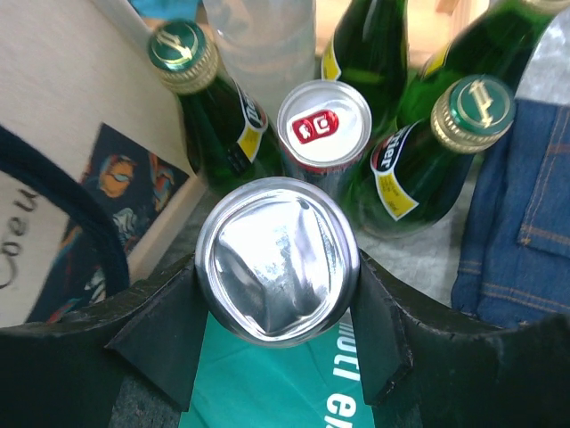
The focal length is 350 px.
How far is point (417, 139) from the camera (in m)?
0.173
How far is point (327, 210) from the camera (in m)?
0.115
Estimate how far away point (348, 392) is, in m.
0.232
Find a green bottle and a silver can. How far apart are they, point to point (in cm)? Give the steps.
Green bottle: at (406, 186), depth: about 19.4 cm
Silver can: at (278, 260), depth: about 11.2 cm
Gap across the image: about 7.4 cm
Depth gap = 19.4 - 11.2 = 8.2 cm
Total distance = sqrt(gap across the image^2 + depth gap^2) = sqrt(7.4^2 + 8.2^2) = 11.0 cm
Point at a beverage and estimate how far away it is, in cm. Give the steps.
Position in the image: (365, 55)
Edge pixels: (321, 67), (406, 67)
Size in the image = 406 - 321 = 85 px
Actual size: about 5.4 cm
Distance from the camera = focal length * actual size / size in the image = 350 * 5.4 / 85 = 22.2 cm
